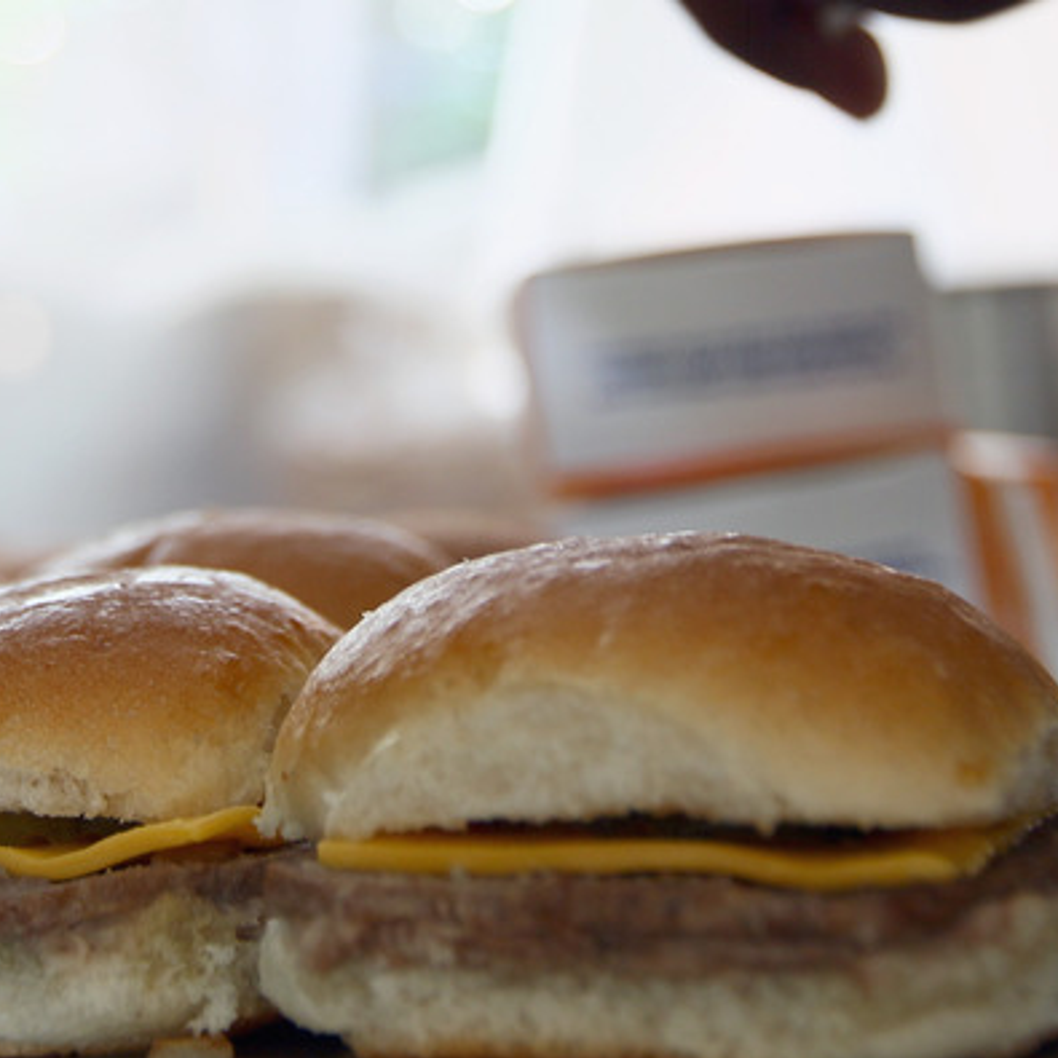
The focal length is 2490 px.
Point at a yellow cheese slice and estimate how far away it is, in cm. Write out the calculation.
Pixel: (684, 855)
Edges: (320, 855), (1027, 828)
Apparent span = √((1027 - 320)² + (855 - 828)²) = 708 px
Physical span ≈ 5.5 cm
Depth = focal length · physical span / apparent span = 2490 · 5.5 / 708 = 19.3 cm
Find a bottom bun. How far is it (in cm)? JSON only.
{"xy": [767, 1005], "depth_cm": 19.2}
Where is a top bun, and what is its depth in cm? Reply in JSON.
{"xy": [673, 695], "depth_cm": 19.4}
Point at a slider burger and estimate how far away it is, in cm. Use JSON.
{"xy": [703, 826], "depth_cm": 20.0}
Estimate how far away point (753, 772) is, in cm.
19.1
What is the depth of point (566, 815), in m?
0.20
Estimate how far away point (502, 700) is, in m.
0.20
